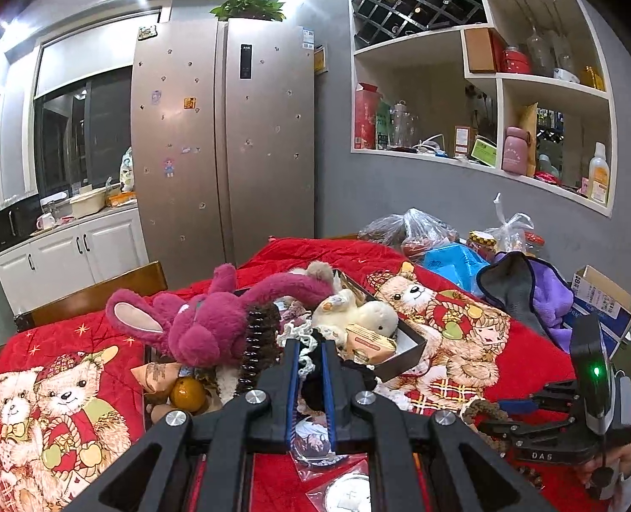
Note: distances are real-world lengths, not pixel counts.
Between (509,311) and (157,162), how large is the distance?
128.8 cm

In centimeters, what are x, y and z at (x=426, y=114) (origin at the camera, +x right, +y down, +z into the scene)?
(47.2, -61.1, 91.4)

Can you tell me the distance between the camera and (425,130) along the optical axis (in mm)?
917

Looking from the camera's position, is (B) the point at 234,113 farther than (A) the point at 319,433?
Yes

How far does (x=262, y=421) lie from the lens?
68 mm

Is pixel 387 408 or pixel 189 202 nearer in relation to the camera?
pixel 387 408

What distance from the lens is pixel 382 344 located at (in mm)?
245

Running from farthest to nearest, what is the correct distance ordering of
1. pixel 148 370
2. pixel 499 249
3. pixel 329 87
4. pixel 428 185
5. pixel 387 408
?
pixel 329 87
pixel 428 185
pixel 499 249
pixel 148 370
pixel 387 408

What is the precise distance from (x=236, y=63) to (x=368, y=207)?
934 mm

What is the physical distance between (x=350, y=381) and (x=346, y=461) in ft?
0.53

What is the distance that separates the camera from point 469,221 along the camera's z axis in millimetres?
712

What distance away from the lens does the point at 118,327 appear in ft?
0.74

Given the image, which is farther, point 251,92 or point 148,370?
point 251,92

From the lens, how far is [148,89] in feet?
2.54

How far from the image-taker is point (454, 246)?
462 mm

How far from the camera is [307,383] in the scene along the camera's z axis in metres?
0.11

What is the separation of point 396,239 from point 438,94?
754 mm

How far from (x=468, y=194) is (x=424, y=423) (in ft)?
2.66

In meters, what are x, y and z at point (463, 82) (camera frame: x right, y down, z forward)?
(1.074, -1.297, 1.346)

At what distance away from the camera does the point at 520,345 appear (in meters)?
0.29

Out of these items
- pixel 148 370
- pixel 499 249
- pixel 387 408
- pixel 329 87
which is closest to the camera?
pixel 387 408

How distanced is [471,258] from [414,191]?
52.7 cm

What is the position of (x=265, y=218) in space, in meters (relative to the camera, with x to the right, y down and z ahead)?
(-0.250, -0.191, 1.292)
